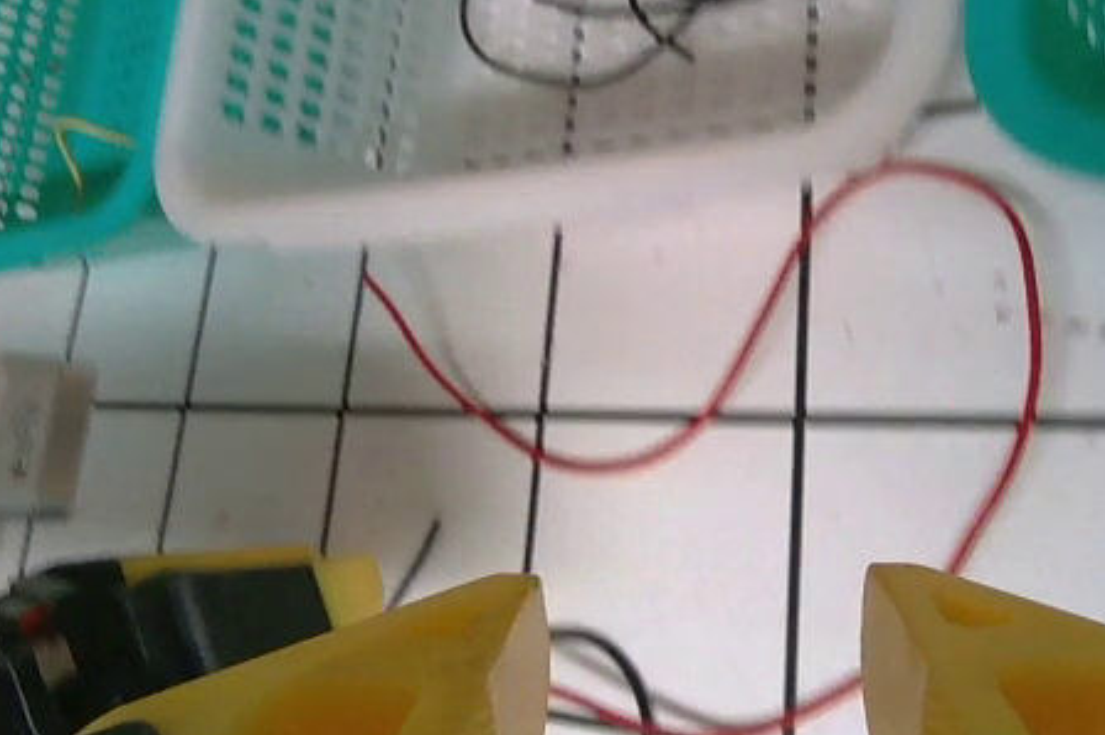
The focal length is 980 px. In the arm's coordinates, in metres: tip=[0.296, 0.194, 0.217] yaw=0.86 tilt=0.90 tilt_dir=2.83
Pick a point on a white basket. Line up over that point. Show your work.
White basket: at (531, 191)
Going straight down, the gripper lands at: (1036, 606)
Gap right in the image ≈ -0.094 m
Gap up in the image ≈ 0.103 m
Image right, in the arm's axes = (cos(yaw), sin(yaw)) = (cos(0.86), sin(0.86)) = (0.652, 0.758)
Image up, in the arm's axes = (-sin(yaw), cos(yaw)) = (-0.758, 0.652)
Move = gap right × image right + gap up × image up = -0.094 × (0.652, 0.758) + 0.103 × (-0.758, 0.652) = (-0.139, -0.004) m
Goal = tip + move = (0.296, 0.194) + (-0.139, -0.004) = (0.157, 0.190) m
Distance to move = √((-0.139)² + (-0.004)²) = 0.139 m
Already lined up (within 0.02 m)? 0.139 ≥ 0.02, so no
